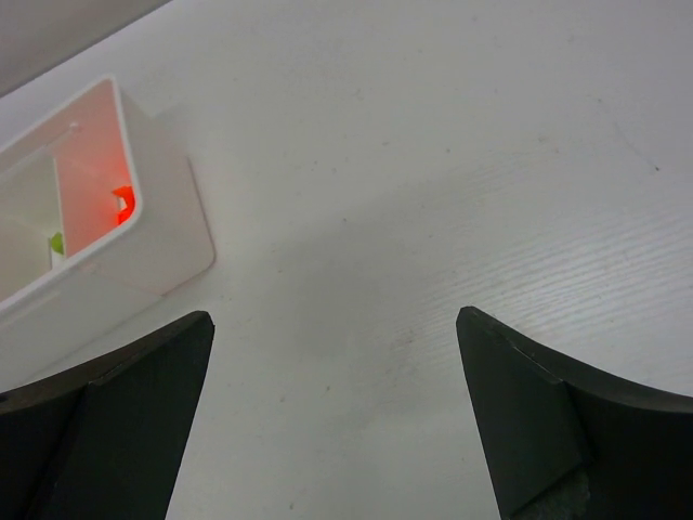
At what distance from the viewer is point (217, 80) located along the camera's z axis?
403mm

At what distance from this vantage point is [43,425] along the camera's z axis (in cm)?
6.8

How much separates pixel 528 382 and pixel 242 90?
37.4cm

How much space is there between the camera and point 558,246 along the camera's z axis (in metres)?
0.25

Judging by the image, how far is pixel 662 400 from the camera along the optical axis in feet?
0.22

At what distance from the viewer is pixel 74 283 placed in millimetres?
275

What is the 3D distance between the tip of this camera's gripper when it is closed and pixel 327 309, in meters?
0.14

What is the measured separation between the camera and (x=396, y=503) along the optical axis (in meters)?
0.24

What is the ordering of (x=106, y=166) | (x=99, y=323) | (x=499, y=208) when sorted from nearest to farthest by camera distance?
(x=499, y=208) → (x=99, y=323) → (x=106, y=166)

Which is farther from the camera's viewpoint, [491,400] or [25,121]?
[25,121]

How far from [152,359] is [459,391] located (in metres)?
0.19

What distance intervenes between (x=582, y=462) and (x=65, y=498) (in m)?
0.09

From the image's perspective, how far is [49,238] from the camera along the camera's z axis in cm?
40.7

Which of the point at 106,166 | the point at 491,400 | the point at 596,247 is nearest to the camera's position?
the point at 491,400

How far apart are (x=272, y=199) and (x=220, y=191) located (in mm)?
53

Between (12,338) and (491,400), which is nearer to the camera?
(491,400)

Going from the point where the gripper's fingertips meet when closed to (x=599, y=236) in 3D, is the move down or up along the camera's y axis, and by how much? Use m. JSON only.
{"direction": "up", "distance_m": 0.035}

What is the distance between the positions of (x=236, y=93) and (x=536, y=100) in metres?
0.26

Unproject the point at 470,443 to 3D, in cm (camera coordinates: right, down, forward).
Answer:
(6.7, 10.0, 23.6)

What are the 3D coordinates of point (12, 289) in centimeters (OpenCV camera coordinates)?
(-27.4, 2.2, 34.5)

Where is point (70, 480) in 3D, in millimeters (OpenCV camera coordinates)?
(-49, 38, 74)

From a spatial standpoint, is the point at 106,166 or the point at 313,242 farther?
the point at 106,166

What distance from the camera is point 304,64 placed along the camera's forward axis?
371 mm

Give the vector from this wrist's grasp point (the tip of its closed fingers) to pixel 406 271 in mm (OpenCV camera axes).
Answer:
(43, -14, 131)

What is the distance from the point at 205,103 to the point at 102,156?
10.3 centimetres

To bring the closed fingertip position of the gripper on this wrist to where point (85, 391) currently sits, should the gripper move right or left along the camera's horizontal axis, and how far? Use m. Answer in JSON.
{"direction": "left", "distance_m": 0.045}

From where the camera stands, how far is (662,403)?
0.215 ft
